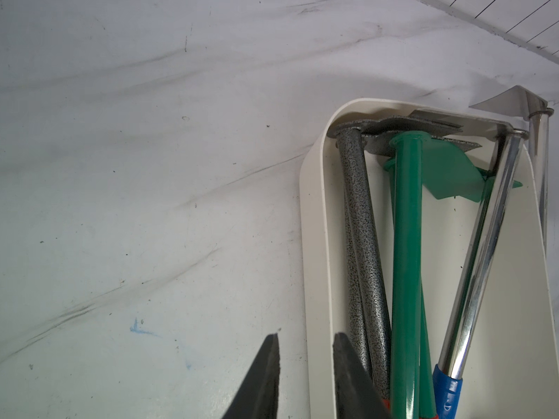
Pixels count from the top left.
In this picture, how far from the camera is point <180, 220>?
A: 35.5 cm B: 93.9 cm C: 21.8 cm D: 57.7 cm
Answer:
C
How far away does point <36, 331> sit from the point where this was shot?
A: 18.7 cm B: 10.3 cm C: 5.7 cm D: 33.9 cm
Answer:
A
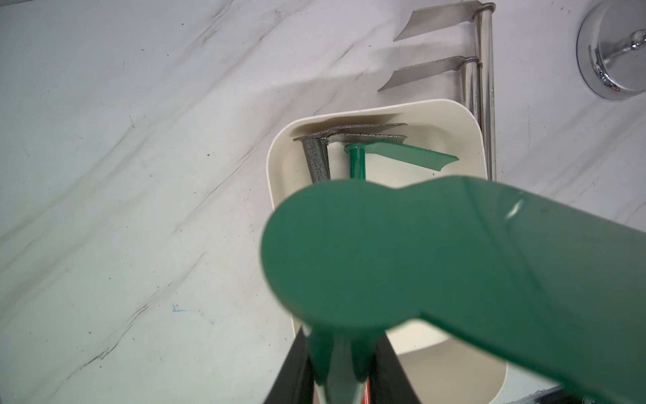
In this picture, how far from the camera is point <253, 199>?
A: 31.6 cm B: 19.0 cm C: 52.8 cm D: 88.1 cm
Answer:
A
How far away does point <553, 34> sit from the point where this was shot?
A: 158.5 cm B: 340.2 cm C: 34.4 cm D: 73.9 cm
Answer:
C
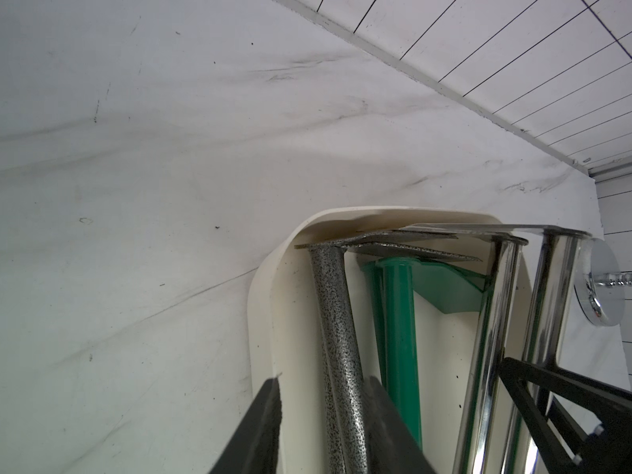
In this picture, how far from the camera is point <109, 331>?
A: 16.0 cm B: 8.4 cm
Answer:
A
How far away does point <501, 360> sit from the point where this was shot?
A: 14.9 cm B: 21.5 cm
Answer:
B
